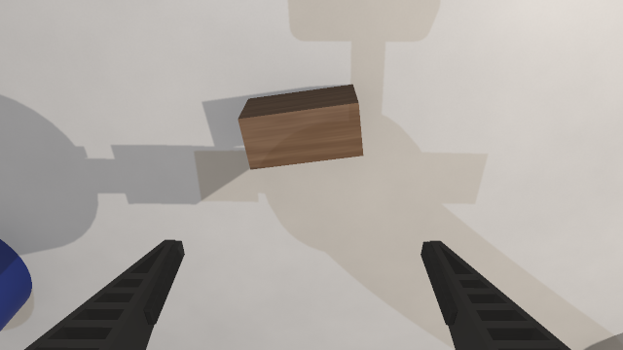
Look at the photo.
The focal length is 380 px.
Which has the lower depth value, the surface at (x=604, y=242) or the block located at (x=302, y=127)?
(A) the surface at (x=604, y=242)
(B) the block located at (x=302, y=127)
B
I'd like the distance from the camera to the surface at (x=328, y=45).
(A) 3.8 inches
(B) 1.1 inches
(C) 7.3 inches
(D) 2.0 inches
C
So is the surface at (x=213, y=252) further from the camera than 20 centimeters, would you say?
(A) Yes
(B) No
A
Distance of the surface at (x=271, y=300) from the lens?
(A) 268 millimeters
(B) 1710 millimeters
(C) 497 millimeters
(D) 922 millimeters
A
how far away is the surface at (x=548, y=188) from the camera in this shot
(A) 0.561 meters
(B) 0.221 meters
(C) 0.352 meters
B
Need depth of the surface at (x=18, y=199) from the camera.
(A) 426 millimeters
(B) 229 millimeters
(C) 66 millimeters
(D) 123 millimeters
B
